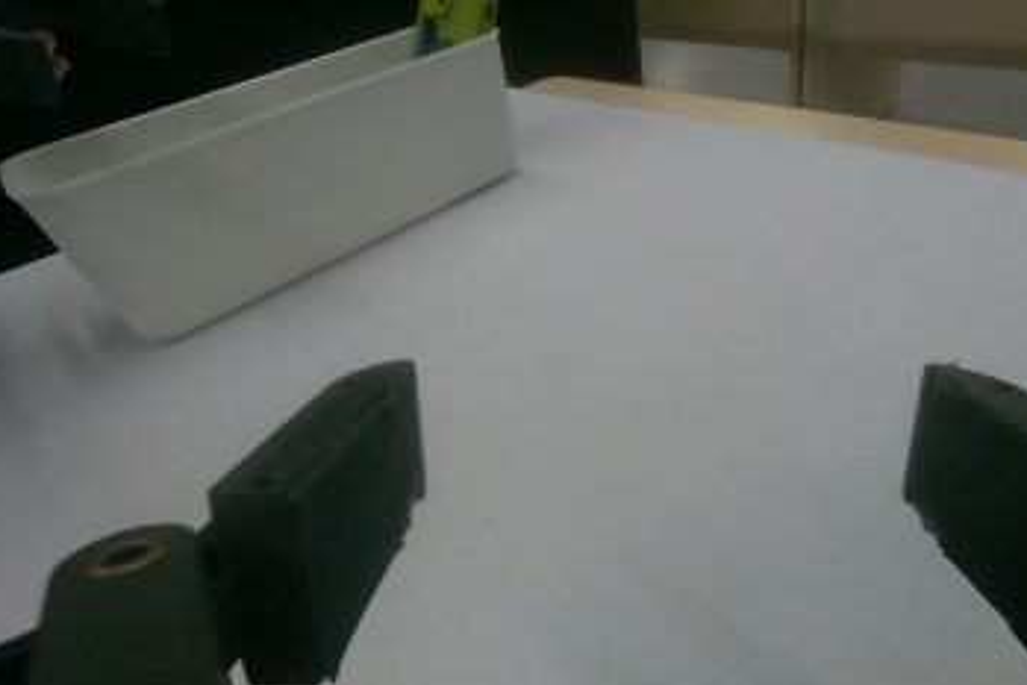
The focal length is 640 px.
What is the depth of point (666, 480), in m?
0.230
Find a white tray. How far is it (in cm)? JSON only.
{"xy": [195, 201], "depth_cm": 33.1}
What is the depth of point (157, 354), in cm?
34.6
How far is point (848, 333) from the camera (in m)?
0.277
